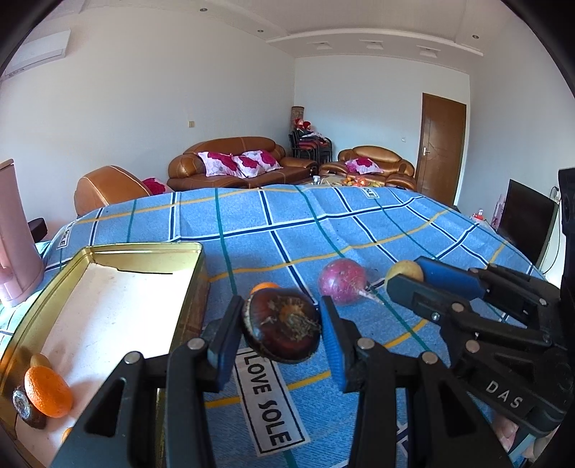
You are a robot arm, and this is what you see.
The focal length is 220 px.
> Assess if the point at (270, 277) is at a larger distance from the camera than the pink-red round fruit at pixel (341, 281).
yep
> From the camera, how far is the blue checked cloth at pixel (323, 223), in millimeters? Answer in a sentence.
From where the picture was taken, the blue checked cloth at pixel (323, 223) is about 354 mm away.
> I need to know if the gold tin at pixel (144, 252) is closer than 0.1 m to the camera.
nope
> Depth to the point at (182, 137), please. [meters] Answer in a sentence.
The camera is separated from the point at (182, 137) by 2.289 m.
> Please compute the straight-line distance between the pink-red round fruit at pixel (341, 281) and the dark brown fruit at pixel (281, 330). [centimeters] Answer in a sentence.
The Euclidean distance from the pink-red round fruit at pixel (341, 281) to the dark brown fruit at pixel (281, 330) measures 12.5 cm.
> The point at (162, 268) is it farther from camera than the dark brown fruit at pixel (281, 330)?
yep
